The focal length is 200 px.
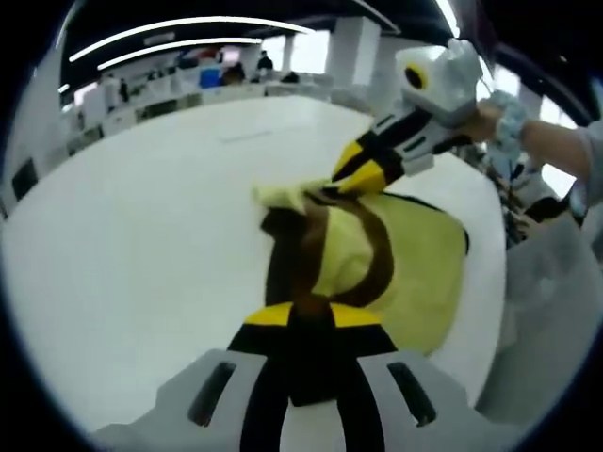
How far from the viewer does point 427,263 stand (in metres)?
0.144

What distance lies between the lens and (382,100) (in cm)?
415.6

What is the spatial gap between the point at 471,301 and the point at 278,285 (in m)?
0.216

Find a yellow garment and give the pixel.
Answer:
(415,264)

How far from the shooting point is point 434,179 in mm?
392

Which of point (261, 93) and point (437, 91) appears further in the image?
point (261, 93)

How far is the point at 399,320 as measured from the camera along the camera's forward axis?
0.124m

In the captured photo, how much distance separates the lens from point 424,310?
0.408 feet

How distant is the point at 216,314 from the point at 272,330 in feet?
0.274

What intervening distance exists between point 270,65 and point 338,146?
14.473 feet

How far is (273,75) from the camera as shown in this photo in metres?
2.954

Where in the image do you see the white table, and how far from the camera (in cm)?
(141, 235), 17.3 cm

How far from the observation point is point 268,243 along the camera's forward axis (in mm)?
196

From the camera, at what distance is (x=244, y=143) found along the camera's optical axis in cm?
38.7

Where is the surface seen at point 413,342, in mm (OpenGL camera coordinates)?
(78, -91, -114)

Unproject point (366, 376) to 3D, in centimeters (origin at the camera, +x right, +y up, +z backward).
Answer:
(1.8, -5.0, -4.7)

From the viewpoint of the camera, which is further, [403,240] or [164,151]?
[164,151]

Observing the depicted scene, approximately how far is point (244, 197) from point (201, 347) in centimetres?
18.5
